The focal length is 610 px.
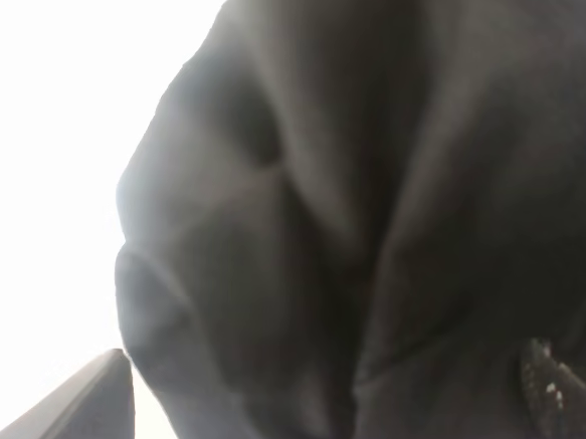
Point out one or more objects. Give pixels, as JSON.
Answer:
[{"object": "creased black clothes", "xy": [356, 195]}]

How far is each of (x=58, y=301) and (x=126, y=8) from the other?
0.116 metres

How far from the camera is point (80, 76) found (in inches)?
8.34

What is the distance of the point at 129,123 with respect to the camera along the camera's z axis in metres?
0.212

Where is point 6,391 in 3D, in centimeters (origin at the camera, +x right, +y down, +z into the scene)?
(-12.1, 7.3, 26.2)

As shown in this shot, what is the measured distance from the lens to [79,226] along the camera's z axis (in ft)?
0.752

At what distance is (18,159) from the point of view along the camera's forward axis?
228 mm

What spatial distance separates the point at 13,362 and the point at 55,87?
117mm

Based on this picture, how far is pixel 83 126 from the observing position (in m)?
0.217

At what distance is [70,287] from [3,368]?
5.4cm

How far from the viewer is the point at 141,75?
205 mm

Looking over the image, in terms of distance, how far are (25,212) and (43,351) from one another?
0.191ft

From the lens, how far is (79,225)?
0.229 m

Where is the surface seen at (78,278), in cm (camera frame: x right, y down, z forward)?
(-8.2, 2.3, 23.6)

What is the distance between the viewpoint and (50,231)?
0.233m
